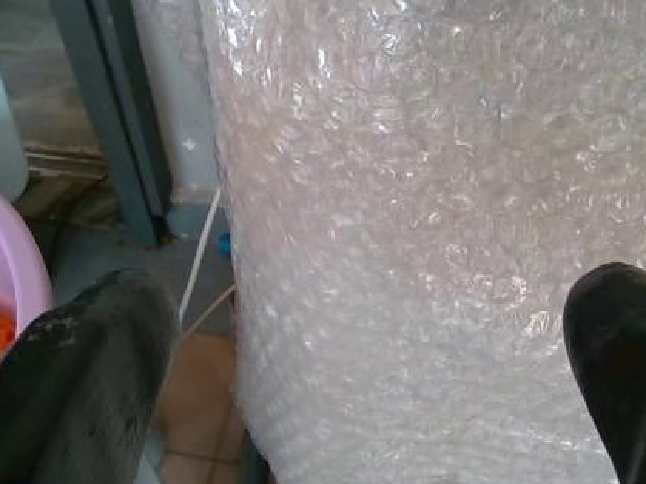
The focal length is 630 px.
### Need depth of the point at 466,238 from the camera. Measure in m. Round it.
~0.18 metres

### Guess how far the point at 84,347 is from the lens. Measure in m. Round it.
~0.07 metres

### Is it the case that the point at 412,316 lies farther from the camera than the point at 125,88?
No

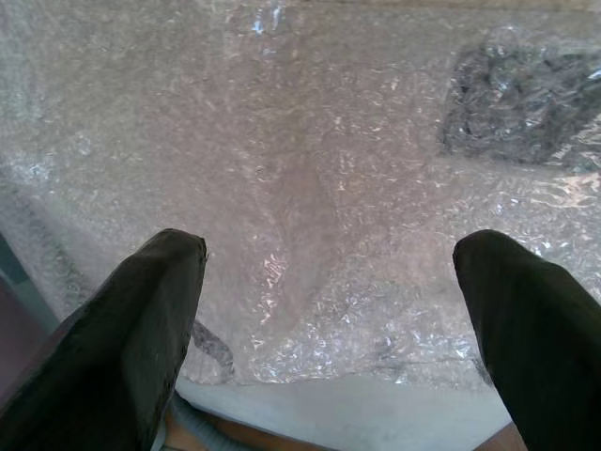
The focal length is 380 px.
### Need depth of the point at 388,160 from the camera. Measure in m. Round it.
~0.14 metres

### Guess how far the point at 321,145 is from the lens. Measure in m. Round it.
~0.15 metres

